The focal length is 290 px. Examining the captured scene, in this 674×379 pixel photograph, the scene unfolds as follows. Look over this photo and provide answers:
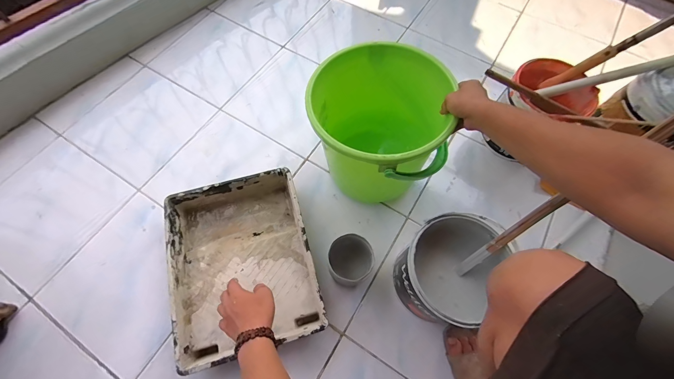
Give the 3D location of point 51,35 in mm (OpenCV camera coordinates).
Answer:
(-802, -432, 805)

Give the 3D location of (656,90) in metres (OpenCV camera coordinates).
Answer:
(0.740, -0.230, 0.663)

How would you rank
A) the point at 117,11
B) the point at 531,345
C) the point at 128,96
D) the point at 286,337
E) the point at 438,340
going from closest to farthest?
the point at 531,345 < the point at 286,337 < the point at 438,340 < the point at 117,11 < the point at 128,96

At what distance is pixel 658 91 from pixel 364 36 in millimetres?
817

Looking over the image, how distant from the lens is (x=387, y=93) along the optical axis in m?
0.654

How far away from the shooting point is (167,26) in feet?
3.285

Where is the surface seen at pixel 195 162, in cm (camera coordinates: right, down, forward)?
(-37.8, -7.2, 76.7)

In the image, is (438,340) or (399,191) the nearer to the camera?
(438,340)

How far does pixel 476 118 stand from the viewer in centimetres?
44.8

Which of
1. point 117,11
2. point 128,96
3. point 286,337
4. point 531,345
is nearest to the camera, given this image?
point 531,345

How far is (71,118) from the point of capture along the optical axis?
0.902 m

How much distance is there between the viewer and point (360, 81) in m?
0.662

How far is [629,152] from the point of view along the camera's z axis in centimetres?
28.4

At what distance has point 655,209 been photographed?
0.827ft

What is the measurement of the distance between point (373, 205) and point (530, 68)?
508 millimetres

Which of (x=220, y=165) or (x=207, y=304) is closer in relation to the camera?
(x=207, y=304)

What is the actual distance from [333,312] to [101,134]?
3.674ft

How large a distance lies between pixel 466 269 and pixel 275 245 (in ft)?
1.277

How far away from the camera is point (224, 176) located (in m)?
0.749

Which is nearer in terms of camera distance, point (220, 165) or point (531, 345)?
point (531, 345)

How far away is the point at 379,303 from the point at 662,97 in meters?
0.805

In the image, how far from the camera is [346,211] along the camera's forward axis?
71.3 cm

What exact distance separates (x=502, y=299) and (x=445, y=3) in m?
1.097
